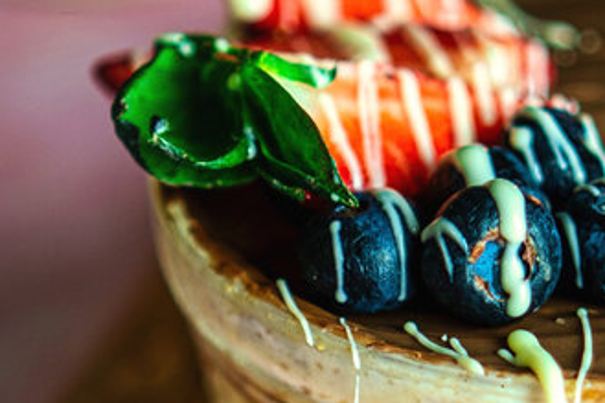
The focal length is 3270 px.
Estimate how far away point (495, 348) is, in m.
0.320
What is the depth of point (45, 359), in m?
0.431
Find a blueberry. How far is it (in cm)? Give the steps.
Position in the image: (490, 253)
Opposite edges: (442, 306), (543, 197)
Size in pixels = √((543 − 442)² + (306 − 197)²) = 149 px
True size ≈ 1.5 cm
Depth = focal length × true size / size in pixels = 3270 × 1.5 / 149 = 32.9 cm
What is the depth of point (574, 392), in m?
0.315
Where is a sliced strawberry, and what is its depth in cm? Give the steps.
Position in the image: (422, 105)
Opposite edges: (322, 138), (548, 63)
Size in pixels = √((548 − 322)² + (138 − 63)²) = 238 px
True size ≈ 2.5 cm
Depth = focal length × true size / size in pixels = 3270 × 2.5 / 238 = 34.3 cm
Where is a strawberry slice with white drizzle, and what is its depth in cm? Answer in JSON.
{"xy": [372, 39], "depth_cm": 35.3}
